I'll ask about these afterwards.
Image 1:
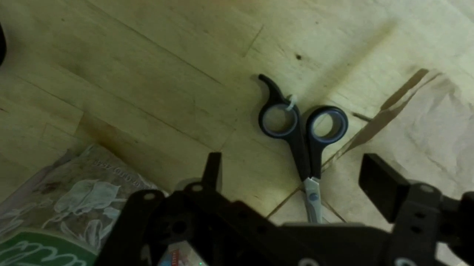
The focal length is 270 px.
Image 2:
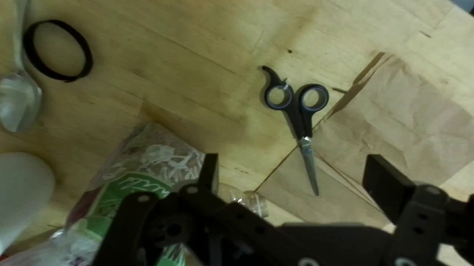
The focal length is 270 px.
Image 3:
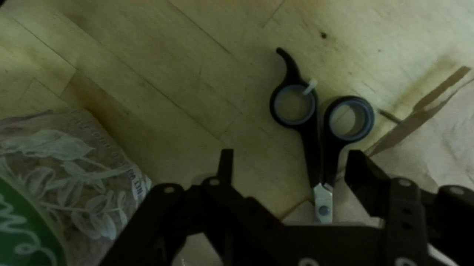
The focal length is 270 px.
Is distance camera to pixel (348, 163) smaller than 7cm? no
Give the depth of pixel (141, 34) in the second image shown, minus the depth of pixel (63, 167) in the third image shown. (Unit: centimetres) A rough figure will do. 13cm
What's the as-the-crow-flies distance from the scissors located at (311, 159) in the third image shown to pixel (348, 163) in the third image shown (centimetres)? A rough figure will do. 2cm
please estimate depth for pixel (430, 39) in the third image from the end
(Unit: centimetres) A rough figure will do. 17cm
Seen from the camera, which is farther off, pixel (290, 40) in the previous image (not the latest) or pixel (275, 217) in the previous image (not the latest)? pixel (275, 217) in the previous image (not the latest)
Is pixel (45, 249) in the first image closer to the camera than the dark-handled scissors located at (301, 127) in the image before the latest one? yes
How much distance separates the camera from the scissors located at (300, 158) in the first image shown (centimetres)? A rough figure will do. 20cm
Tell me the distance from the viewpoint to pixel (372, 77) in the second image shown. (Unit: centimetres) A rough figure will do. 25cm
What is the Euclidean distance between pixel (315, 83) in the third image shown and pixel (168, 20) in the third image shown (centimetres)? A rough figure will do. 10cm
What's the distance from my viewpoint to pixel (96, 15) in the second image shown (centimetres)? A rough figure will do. 25cm
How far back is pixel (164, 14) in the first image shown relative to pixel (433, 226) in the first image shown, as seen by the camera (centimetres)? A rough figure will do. 8cm
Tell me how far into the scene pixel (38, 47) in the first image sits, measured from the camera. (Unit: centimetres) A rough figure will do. 18cm
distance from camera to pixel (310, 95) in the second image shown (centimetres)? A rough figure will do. 27cm
